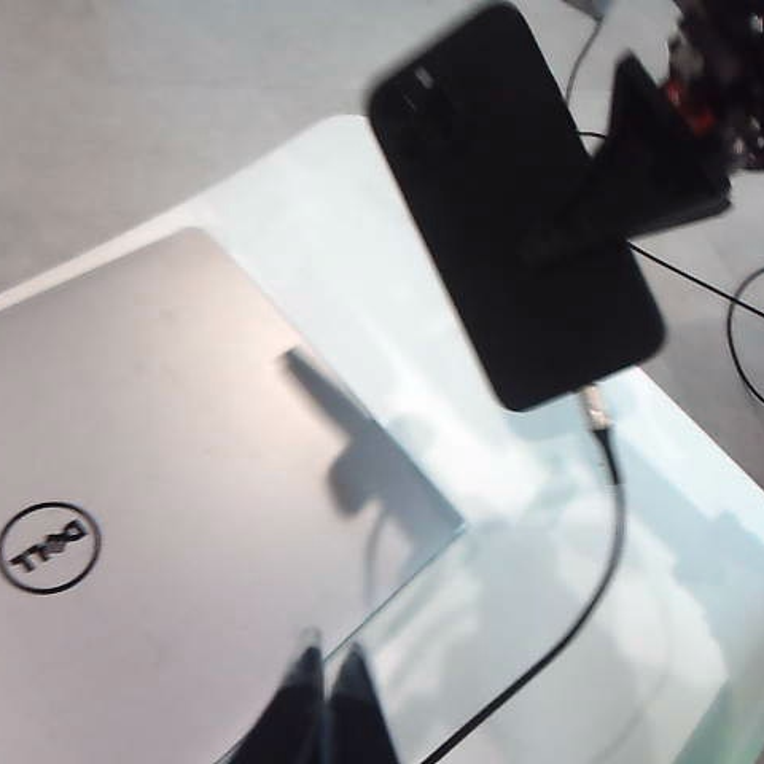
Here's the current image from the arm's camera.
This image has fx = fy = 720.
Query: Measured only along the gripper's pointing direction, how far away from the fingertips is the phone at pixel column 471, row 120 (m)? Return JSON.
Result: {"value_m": 0.262}
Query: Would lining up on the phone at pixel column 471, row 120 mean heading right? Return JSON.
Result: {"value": true}
